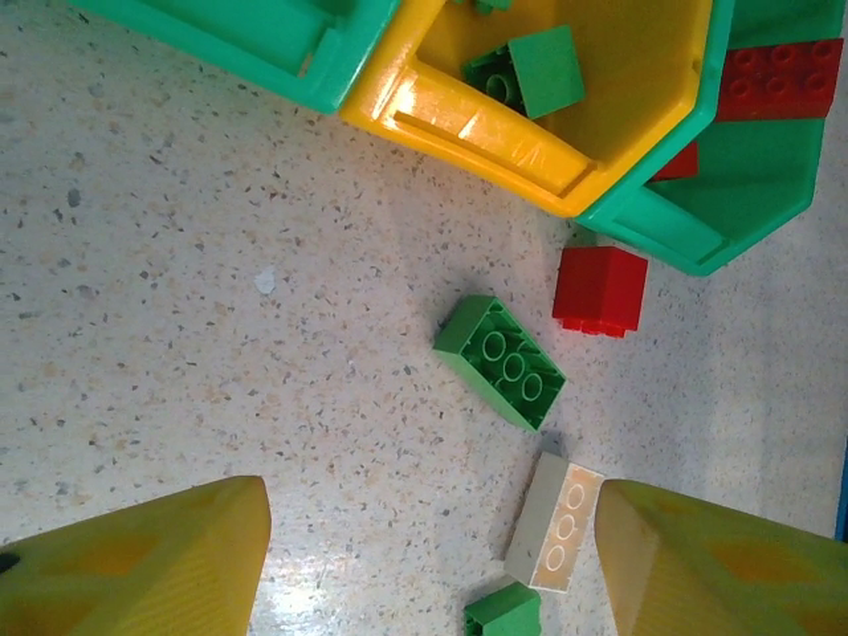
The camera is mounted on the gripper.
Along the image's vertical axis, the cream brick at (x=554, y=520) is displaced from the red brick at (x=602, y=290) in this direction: down.
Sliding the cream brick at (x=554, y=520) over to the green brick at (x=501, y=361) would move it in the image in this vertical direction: up.
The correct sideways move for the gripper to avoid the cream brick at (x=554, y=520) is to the left.
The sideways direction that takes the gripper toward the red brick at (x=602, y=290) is right.
